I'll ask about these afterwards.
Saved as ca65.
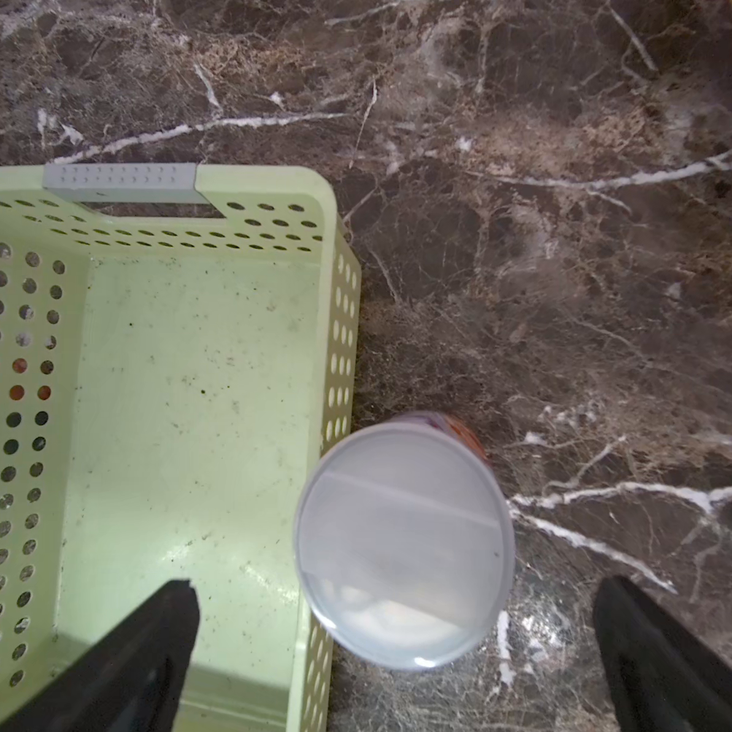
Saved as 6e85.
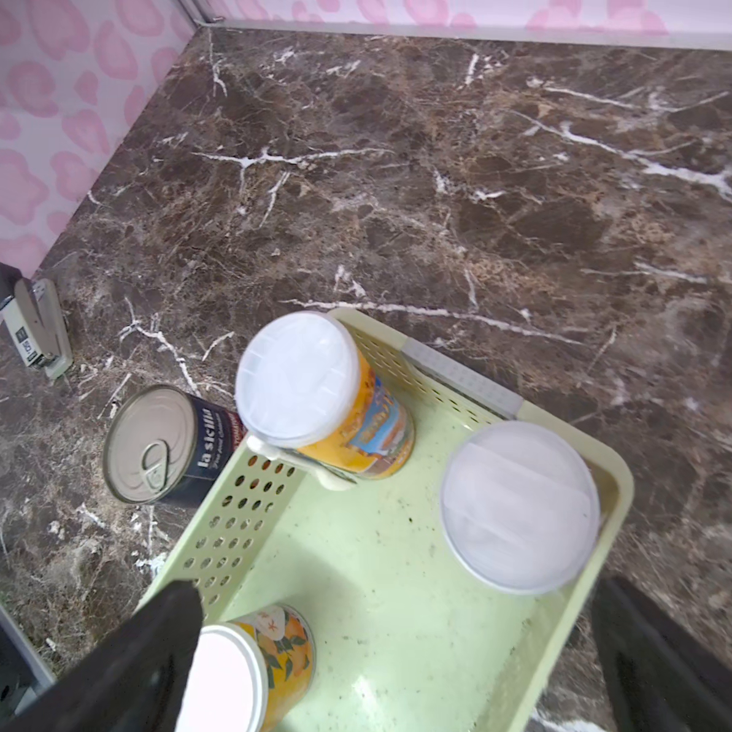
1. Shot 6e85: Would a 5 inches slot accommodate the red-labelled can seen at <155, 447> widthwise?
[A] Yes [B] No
A
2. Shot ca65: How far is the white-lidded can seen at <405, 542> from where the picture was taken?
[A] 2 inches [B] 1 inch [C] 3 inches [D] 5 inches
D
